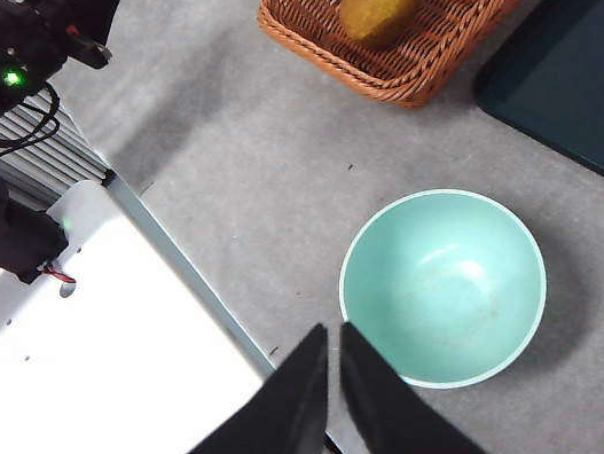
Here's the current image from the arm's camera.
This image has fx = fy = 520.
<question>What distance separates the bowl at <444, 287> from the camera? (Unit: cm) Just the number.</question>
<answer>35.4</answer>
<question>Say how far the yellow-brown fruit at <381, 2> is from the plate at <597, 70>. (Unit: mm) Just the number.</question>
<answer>172</answer>
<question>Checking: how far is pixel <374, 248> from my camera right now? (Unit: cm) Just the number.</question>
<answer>35.1</answer>
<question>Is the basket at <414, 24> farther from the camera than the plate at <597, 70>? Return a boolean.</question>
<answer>true</answer>
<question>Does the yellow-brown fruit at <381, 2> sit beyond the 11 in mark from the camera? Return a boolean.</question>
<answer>true</answer>
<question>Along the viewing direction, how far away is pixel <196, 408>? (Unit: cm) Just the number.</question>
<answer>39.5</answer>
